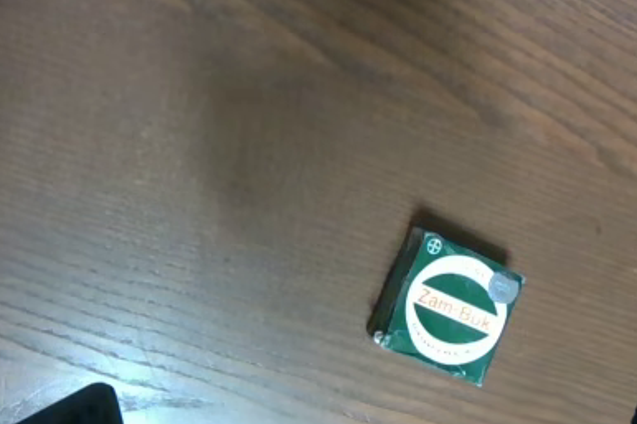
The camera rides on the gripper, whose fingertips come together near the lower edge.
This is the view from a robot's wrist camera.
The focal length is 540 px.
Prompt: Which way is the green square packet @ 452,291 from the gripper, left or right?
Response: right

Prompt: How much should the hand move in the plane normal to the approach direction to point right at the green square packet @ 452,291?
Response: 40 millimeters right; 76 millimeters down

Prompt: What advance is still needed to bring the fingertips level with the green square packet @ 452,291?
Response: 157 millimeters

